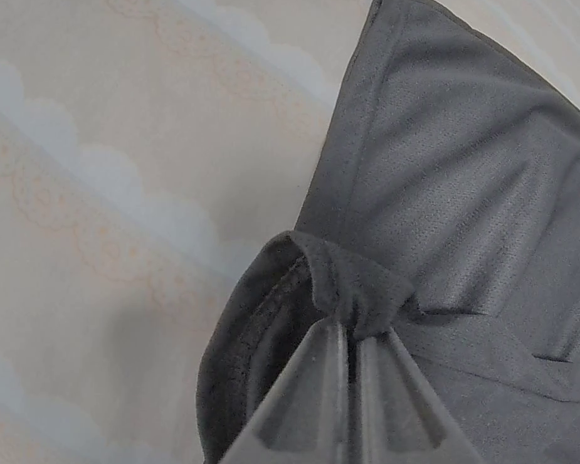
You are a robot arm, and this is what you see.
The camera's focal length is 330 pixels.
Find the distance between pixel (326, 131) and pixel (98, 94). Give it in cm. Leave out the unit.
8.7
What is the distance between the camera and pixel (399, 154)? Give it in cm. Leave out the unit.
12.8
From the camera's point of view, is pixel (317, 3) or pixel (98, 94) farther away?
pixel (317, 3)
